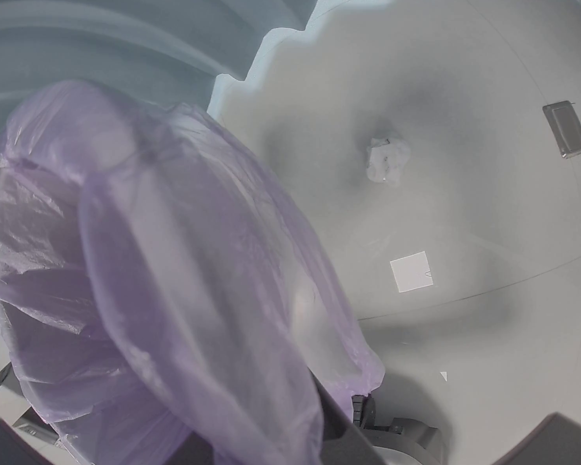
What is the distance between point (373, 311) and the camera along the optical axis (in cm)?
46.1

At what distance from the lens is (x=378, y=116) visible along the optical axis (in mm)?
407

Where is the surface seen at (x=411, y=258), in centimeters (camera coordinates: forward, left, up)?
(41.1, -26.8, -5.0)

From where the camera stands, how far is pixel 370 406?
0.411m

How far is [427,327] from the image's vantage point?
15.63 inches

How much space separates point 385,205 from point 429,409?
591 millimetres

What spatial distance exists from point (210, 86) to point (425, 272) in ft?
2.599

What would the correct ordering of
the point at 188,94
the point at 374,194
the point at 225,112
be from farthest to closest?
the point at 225,112
the point at 188,94
the point at 374,194

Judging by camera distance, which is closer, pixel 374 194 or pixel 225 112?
pixel 374 194

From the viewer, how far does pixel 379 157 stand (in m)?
0.349

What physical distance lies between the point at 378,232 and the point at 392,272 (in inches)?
3.78

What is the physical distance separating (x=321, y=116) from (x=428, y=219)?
34.0cm

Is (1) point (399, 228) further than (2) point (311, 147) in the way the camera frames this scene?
No

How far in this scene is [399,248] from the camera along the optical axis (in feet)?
1.383

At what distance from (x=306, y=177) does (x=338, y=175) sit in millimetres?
80

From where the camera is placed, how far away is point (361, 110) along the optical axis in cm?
42.2

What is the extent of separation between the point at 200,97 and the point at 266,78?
213 mm

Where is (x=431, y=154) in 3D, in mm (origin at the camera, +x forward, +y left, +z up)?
(367, -291, 169)

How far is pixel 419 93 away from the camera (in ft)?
1.167

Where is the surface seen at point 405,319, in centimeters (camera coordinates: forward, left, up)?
(42.3, -28.0, -19.9)

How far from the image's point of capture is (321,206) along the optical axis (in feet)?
1.641

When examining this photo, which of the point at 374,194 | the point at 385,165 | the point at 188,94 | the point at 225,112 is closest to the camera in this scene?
the point at 385,165

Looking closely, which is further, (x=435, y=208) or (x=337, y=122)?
(x=337, y=122)
